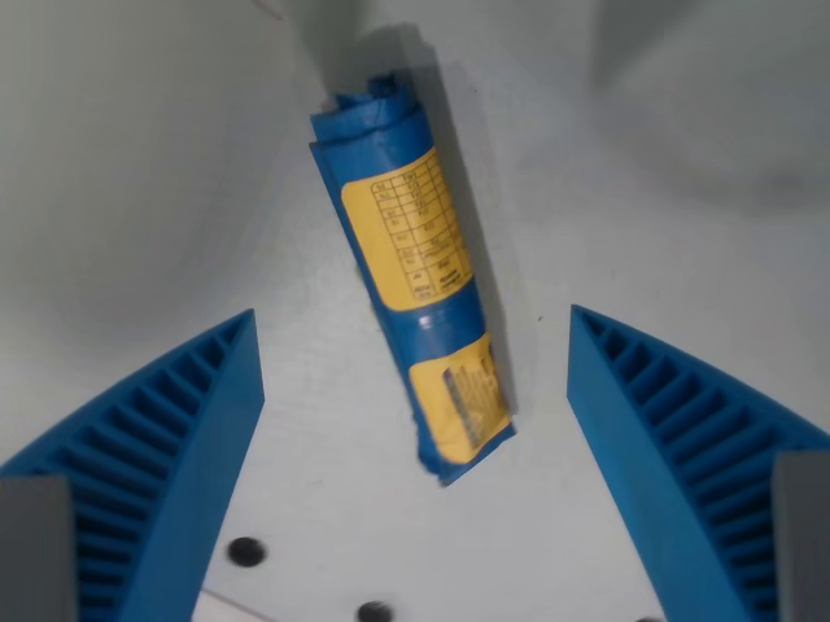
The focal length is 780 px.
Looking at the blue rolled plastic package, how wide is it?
3.7 cm.
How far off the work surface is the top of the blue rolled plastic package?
2.8 cm.
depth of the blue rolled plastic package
24.1 cm.
